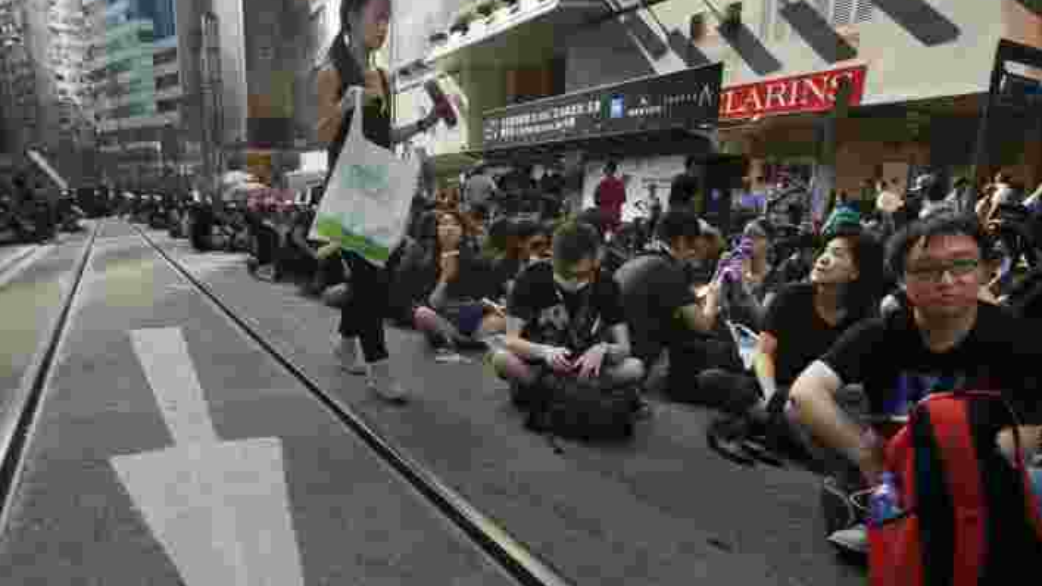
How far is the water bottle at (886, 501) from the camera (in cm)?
221.3
